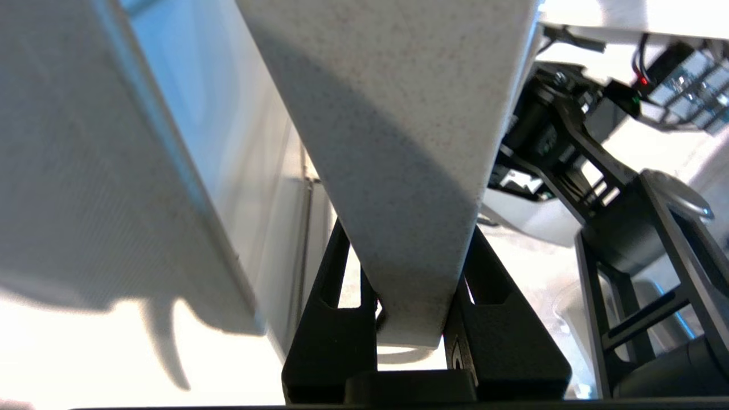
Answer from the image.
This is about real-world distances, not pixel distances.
The distance from pixel (x=573, y=119) to pixel (x=605, y=359) is 48.7 cm.
When pixel (x=605, y=359) and pixel (x=617, y=76) are compared by camera distance, the farther is pixel (x=617, y=76).
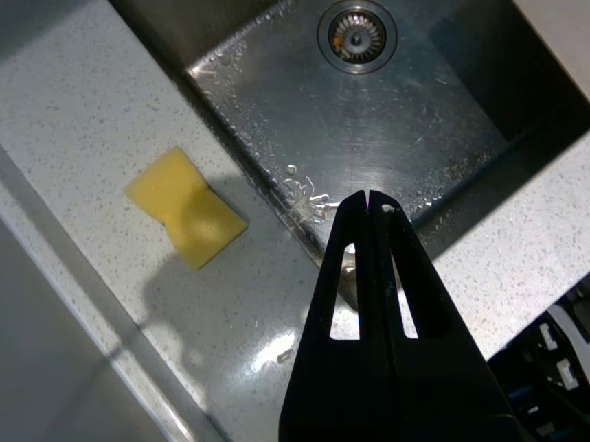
The distance from pixel (x=128, y=184) to the yellow sponge seen at (x=187, y=208) is 6.4 cm.
When the yellow sponge seen at (x=187, y=208) and pixel (x=427, y=109) are compared by camera distance, the farther is pixel (x=427, y=109).
